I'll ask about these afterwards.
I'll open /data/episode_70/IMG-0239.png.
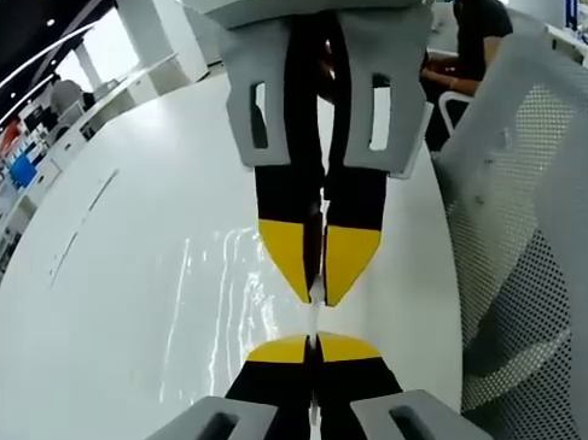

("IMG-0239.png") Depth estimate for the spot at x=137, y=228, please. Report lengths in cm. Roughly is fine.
31
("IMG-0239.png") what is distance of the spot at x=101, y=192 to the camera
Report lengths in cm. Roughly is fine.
43
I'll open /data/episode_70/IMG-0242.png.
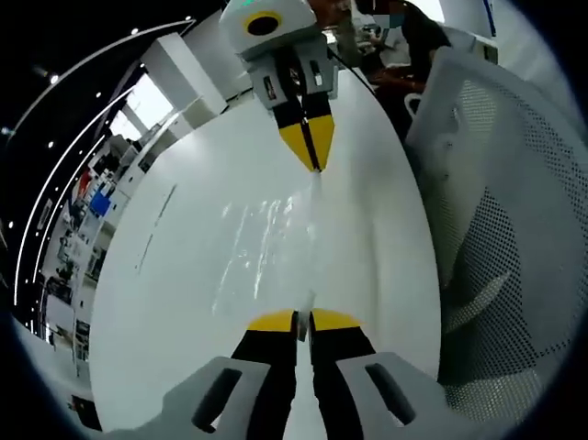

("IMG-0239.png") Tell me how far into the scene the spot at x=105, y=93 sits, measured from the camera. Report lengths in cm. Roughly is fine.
262
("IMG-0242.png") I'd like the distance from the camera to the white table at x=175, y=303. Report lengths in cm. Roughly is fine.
26
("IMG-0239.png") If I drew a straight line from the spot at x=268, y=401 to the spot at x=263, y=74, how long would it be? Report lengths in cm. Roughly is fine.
11
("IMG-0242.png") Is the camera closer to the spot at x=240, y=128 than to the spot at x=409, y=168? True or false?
false
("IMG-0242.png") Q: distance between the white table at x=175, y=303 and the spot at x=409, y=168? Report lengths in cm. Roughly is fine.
41
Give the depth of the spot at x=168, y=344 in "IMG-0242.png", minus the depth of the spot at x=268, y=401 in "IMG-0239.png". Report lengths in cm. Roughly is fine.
16
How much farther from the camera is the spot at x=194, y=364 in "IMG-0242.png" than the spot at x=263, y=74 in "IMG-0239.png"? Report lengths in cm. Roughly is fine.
10
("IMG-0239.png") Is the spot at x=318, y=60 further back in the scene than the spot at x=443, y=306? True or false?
false
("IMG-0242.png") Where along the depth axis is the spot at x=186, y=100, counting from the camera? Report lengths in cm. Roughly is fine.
295
